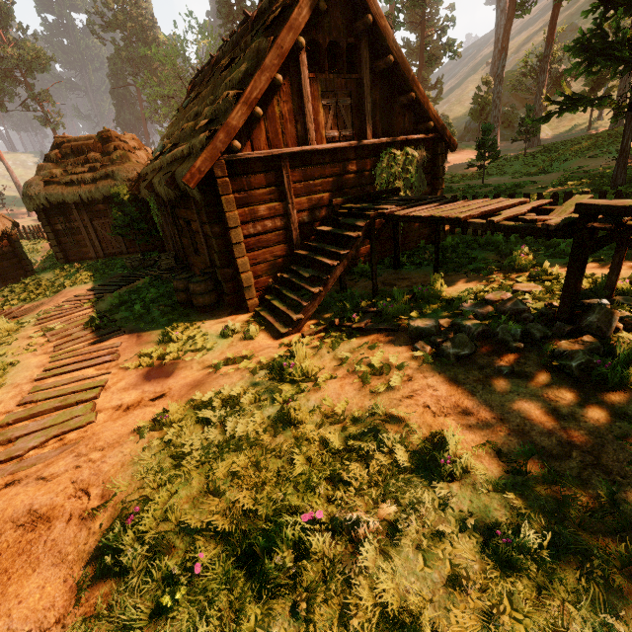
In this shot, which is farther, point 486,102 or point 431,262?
point 486,102

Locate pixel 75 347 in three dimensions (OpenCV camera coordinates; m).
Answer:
(-5.93, 0.77, 7.79)

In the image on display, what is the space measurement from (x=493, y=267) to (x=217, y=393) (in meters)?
7.09

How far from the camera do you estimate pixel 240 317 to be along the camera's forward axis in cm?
816

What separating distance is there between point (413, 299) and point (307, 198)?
161 inches

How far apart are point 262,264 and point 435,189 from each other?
6955mm

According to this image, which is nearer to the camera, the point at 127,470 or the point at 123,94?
the point at 127,470

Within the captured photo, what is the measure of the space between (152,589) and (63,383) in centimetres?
511

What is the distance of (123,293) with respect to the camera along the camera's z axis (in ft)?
37.4

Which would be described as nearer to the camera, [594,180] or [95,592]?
[95,592]

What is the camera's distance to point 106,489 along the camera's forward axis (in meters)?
3.50

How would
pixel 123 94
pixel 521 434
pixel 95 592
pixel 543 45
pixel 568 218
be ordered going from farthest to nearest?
pixel 123 94
pixel 543 45
pixel 568 218
pixel 521 434
pixel 95 592

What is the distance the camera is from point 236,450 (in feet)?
12.5

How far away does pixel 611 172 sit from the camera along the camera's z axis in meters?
14.1

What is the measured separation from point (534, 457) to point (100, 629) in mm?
4142

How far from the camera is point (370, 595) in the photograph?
244 cm

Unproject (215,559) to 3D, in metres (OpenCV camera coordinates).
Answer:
(-0.88, 2.14, 2.78)

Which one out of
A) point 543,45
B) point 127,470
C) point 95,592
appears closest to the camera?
point 95,592

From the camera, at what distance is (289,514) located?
9.91ft

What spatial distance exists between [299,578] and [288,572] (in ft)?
0.37

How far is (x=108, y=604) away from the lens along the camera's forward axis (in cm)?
264

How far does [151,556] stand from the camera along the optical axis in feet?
9.47

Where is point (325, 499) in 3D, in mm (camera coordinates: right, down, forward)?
(96, 1879, 3242)
